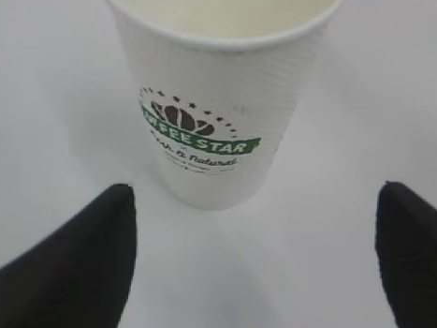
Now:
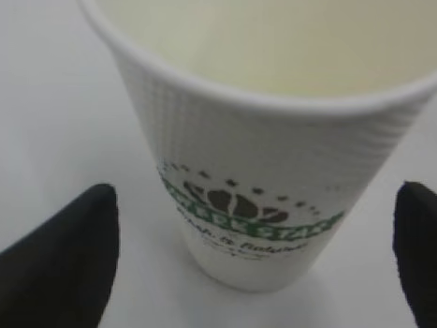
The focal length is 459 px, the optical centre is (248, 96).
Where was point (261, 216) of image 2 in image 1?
[197, 128]
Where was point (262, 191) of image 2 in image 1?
[195, 106]
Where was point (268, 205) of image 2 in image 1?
[200, 118]
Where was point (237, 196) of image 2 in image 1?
[180, 110]
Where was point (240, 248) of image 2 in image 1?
[190, 161]
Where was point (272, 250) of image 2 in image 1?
[210, 163]
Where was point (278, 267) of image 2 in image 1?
[218, 182]
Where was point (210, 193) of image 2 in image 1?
[165, 109]
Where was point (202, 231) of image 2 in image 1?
[165, 146]
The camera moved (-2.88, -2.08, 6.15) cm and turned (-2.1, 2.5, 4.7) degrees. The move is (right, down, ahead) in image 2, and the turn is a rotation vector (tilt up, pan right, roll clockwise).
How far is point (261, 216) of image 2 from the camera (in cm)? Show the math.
Match in image 1: (197, 128)
Lens distortion: small
Without the rotation = (197, 128) rotated by (2.1, -2.5, -4.7) degrees = (179, 116)
Shift in y = 116 - 216 = -100 px
Pixels from centre = 116 - 96 = 20 px
Depth = (focal length · move down - pixels from centre · move ahead) / shift = (459 · (-2.08) - 20 · 6.15) / (-100) = (-954.72 - 123) / (-100) = -1077.72 / (-100) = 10.8 cm
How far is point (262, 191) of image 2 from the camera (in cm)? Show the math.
Match in image 1: (195, 106)
Lens distortion: small
Without the rotation = (195, 106) rotated by (2.1, -2.5, -4.7) degrees = (175, 94)
Shift in y = 94 - 191 = -97 px
Pixels from centre = 94 - 96 = -2 px
Depth = (focal length · move down - pixels from centre · move ahead) / shift = (459 · (-2.08) - (-2) · 6.15) / (-97) = (-954.72 - (-12.3)) / (-97) = -942.42 / (-97) = 9.7 cm
